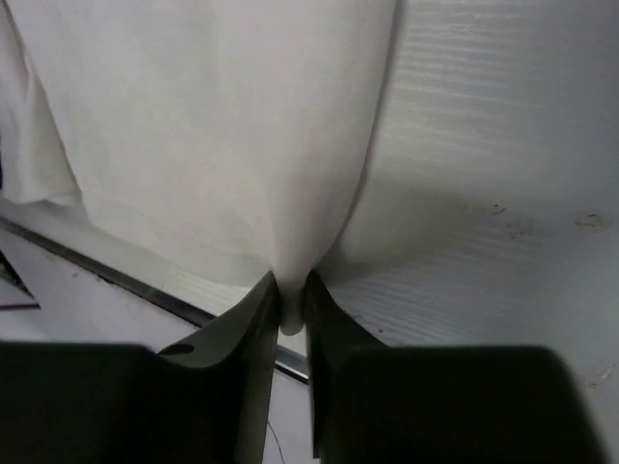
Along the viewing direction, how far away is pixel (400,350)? Pixel (400,350) is at a depth of 1.3 inches.
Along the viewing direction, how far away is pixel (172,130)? Pixel (172,130) is at a depth of 5.5 inches.
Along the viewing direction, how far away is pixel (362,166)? Pixel (362,166) is at a depth of 4.2 inches.
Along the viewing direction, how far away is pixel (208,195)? Pixel (208,195) is at a depth of 5.8 inches.
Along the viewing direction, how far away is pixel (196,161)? Pixel (196,161) is at a depth of 5.6 inches.
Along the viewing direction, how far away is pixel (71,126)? Pixel (71,126) is at a depth of 6.8 inches.
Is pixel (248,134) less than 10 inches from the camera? Yes.
